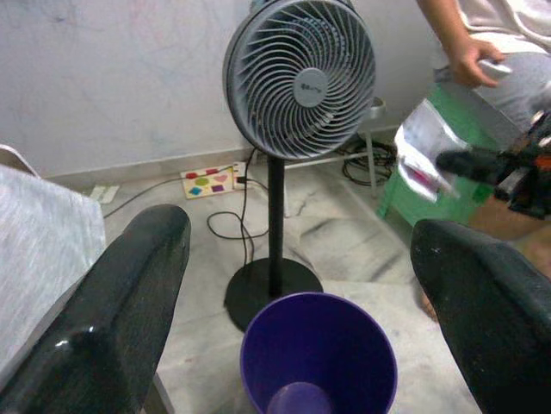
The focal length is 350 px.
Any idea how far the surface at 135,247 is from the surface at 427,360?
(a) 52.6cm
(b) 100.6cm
b
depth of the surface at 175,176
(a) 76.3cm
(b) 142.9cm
b
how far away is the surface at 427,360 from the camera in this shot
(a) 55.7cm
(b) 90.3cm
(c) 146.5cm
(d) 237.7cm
b
